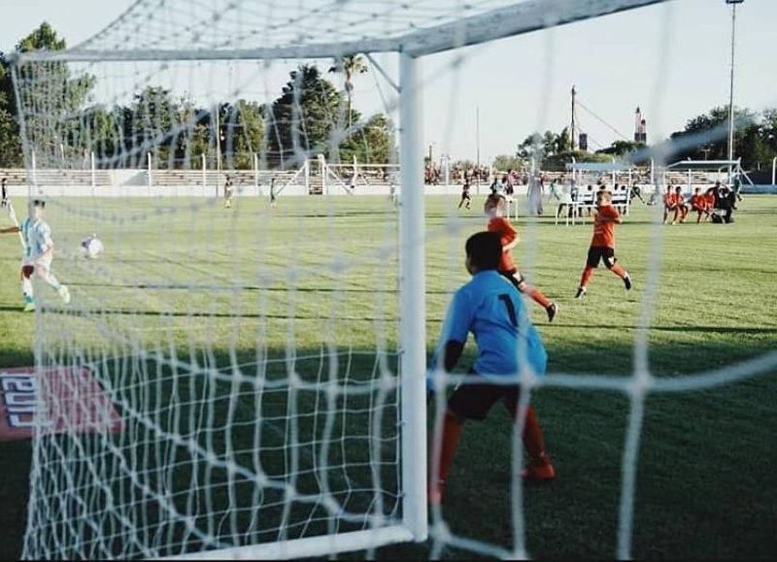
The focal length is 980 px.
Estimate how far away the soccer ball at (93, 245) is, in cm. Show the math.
Endpoints: (92, 234), (92, 258)
True size ~ 15.3 cm
Size in pixels = 258 - 234 = 24 px
Distance = focal length * true size / size in pixels = 980 * 15.3 / 24 = 624.8 cm
